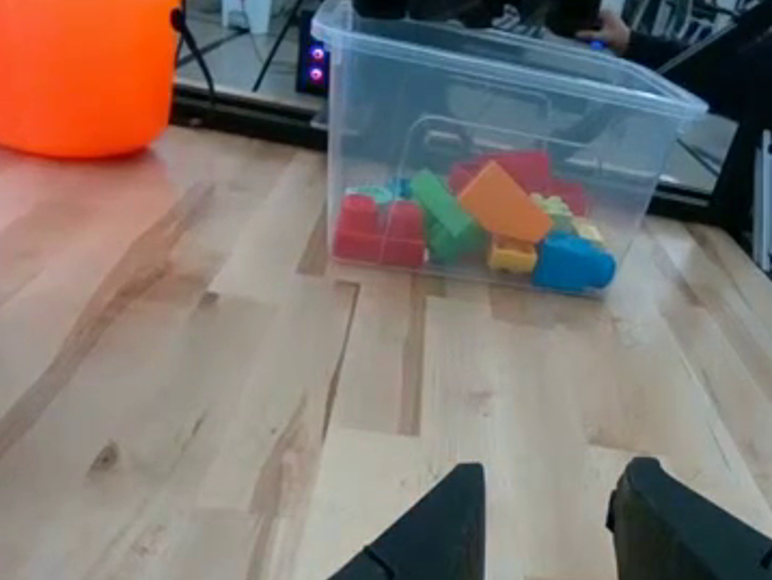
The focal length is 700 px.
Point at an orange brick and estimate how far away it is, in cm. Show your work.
Position in the image: (494, 199)
Edge pixels: (473, 177), (535, 240)
Apparent size = sqrt((535 - 473)^2 + (240 - 177)^2) = 88 px
Physical size: about 6.2 cm
Depth = focal length * physical size / apparent size = 700 * 6.2 / 88 = 49.3 cm
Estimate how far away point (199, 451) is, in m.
0.297
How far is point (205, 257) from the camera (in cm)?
44.8
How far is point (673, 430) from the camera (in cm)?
39.0
